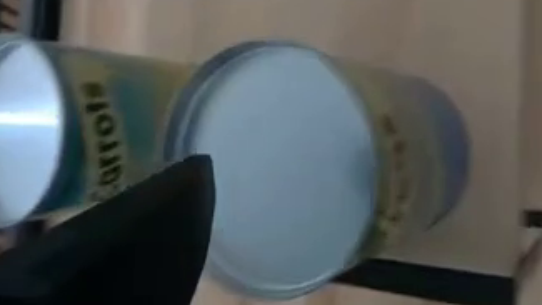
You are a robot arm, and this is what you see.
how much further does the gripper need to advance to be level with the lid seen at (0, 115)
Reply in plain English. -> The remaining forward travel before the fingers are even with the lid seen at (0, 115) is 8.5 cm.
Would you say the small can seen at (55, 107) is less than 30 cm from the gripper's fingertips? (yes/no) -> Yes.
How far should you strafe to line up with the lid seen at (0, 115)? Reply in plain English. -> Relative to the jaws, the side-to-side position of the lid seen at (0, 115) is 13.7 cm to the left.
